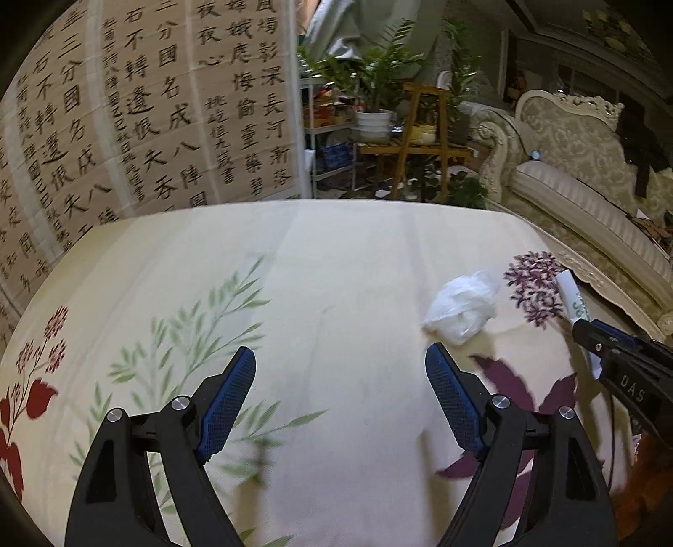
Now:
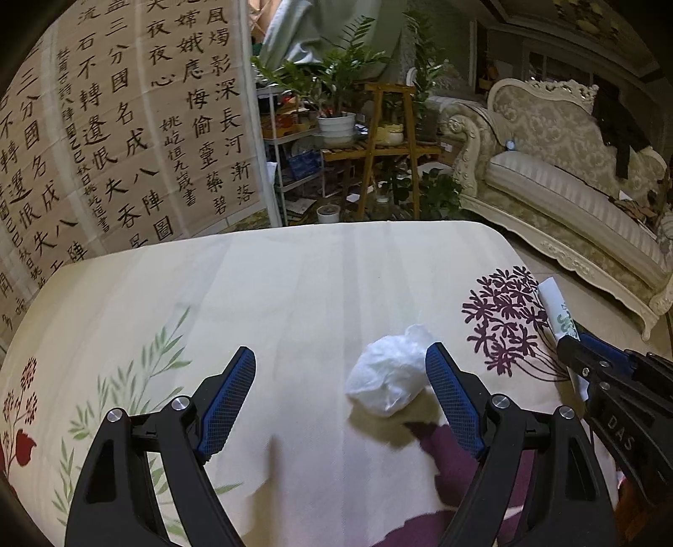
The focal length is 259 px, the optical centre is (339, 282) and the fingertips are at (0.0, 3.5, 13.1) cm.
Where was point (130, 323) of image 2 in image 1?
[193, 269]
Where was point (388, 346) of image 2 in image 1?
[464, 282]
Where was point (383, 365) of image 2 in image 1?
[461, 295]
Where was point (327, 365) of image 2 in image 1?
[404, 307]
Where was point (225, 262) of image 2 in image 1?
[296, 220]
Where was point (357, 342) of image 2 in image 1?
[426, 290]
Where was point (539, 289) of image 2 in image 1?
[558, 278]
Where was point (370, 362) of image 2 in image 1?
[451, 294]
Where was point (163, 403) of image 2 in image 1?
[237, 339]
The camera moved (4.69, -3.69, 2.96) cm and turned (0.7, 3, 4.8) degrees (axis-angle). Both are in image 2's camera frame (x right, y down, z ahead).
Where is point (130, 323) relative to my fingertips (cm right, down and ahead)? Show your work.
Same point in image 1: (193, 269)
Lens distortion: too large to triangulate
Depth ~ 18.6 cm
Right of the camera ~ -20.2 cm
Down from the camera ~ 3.9 cm
Offset = (right, down, depth) - fingertips = (-20.2, 3.9, 18.6) - (0.0, 3.5, 13.1) = (-20.2, 0.4, 5.5) cm
Would closing now pinch that exact spot? no
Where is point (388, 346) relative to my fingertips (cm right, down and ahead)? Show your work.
Same point in image 1: (464, 282)
Lens distortion: small
Without the rotation = (464, 282) rotated by (-0.7, -3, -4.8) degrees = (447, 275)
Shift in y = 275 - 346 = -71 px
Pixels from centre = 275 - 282 = -7 px
Depth = (focal length * move down - pixels from centre * move ahead) / shift = (259 * (-3.69) - (-7) * 2.96) / (-71) = (-955.71 - (-20.72)) / (-71) = -934.99 / (-71) = 13.2 cm
Right of the camera ~ 2.6 cm
Down from the camera ~ 3.4 cm
Offset = (right, down, depth) - fingertips = (2.6, 3.4, 13.2) - (0.0, 3.5, 13.1) = (2.6, -0.1, 0.1) cm
Would closing now pinch that exact spot? maybe
